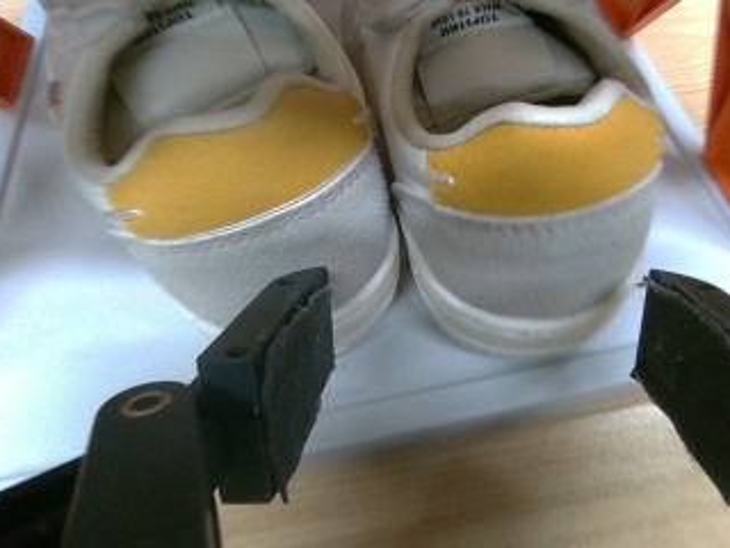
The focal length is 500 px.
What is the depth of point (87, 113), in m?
0.098
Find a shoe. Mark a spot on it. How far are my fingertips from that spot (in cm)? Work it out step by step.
Where the fingertips would meet: at (480, 307), depth ~ 11.4 cm
Shoe: at (208, 97), depth ~ 10.7 cm
Ahead = object depth - fingertip depth = 10.7 - 11.4 = -0.7 cm
Right of the fingertips ~ -6.0 cm
Down from the fingertips ~ -4.6 cm
Straight-line distance = sqrt(ahead**2 + right**2 + down**2) = sqrt((-0.7)**2 + (-6.0)**2 + (-4.6)**2) = 7.6 cm
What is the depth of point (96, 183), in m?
0.085
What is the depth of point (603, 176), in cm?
8.4
